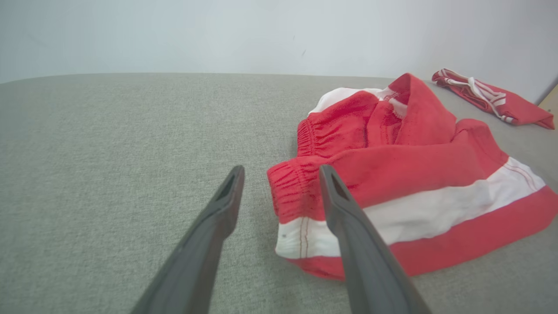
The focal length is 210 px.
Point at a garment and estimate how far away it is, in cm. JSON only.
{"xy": [400, 182], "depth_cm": 13.3}
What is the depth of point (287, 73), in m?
0.578
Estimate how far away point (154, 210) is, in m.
0.157
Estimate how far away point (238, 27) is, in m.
0.480
